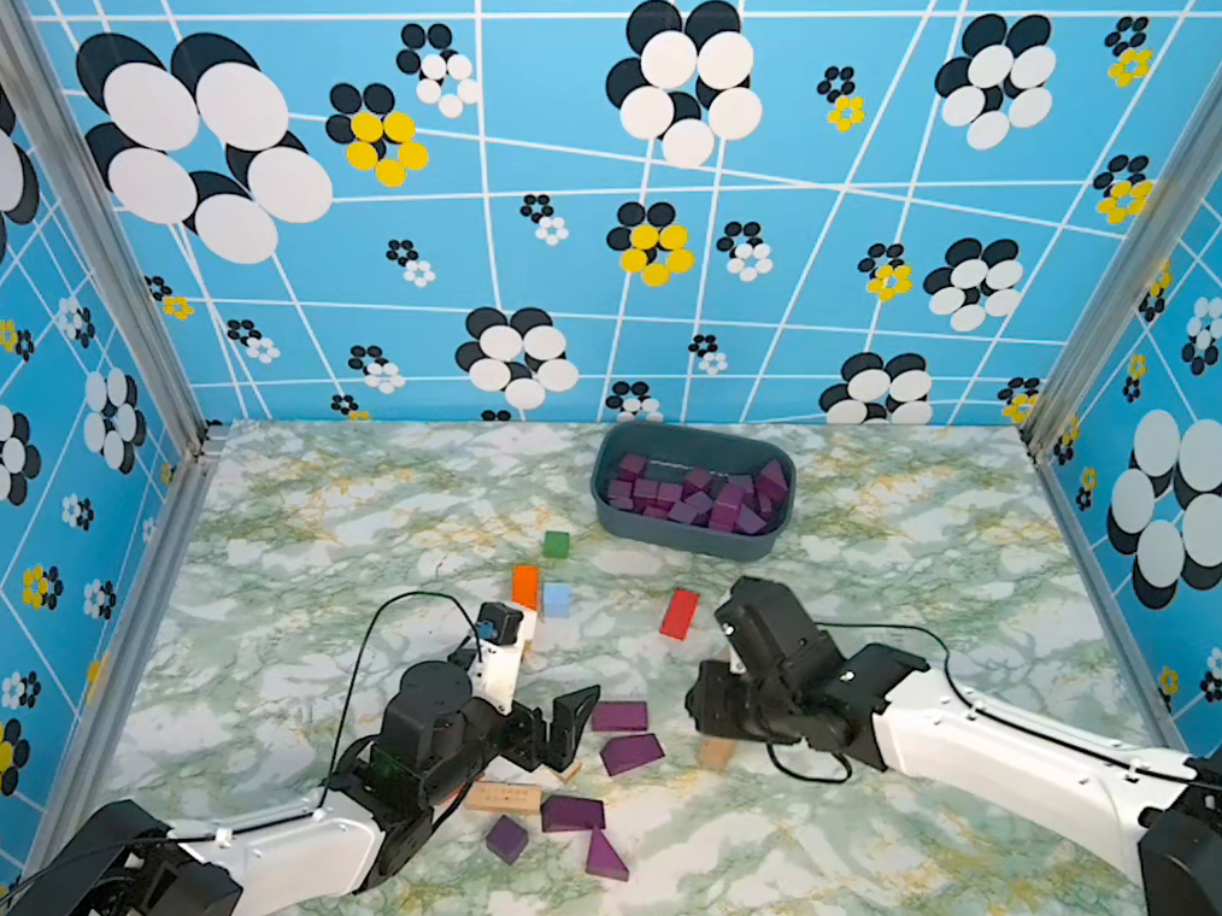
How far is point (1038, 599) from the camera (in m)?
1.055
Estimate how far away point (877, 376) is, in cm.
120.5
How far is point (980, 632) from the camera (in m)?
1.027
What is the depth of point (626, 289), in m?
1.106
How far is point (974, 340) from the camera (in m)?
1.132
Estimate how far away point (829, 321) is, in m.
1.136
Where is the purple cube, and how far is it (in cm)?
(507, 840), 86.3 cm
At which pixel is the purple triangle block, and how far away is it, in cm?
(604, 859), 84.5 cm
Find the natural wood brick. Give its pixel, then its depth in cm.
(501, 798), 89.2 cm
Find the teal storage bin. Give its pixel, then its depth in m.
(691, 491), 1.129 m
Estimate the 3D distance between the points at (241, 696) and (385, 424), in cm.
43.7
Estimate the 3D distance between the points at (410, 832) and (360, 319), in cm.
69.1
